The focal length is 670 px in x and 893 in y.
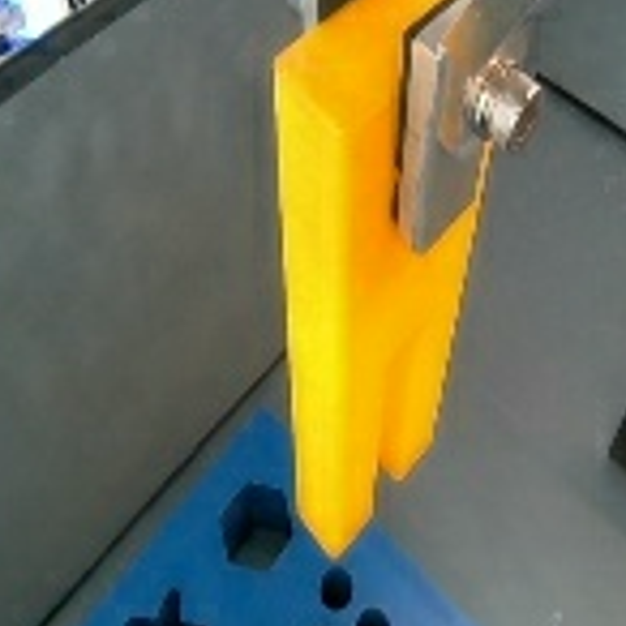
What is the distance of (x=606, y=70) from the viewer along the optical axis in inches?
23.72

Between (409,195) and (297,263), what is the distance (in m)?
0.035

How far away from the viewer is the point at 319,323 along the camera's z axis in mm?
160

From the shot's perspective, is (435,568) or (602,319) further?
(602,319)

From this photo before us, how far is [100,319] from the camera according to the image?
17.13 inches

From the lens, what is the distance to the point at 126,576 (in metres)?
0.385

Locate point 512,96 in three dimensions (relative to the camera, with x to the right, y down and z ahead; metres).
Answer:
(0.033, -0.027, 0.108)

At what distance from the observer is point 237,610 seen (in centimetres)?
37.3

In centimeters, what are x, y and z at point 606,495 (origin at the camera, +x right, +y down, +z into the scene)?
(19.8, 9.2, 44.4)

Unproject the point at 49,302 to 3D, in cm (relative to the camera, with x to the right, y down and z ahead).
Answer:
(-16.2, -0.5, 42.0)

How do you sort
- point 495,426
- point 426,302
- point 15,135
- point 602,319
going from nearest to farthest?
1. point 426,302
2. point 15,135
3. point 495,426
4. point 602,319

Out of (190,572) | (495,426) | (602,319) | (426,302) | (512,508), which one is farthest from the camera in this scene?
(602,319)

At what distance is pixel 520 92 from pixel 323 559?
1.004ft

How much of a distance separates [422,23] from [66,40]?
35.7 centimetres

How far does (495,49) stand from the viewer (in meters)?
0.110

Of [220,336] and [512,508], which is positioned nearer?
[512,508]

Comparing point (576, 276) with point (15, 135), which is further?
point (576, 276)

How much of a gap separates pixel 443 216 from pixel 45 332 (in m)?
0.339

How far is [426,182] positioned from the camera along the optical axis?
0.127 metres

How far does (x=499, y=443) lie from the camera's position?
466 mm

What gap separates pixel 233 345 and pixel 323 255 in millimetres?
344

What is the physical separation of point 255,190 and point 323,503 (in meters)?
0.291

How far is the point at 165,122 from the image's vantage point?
455mm
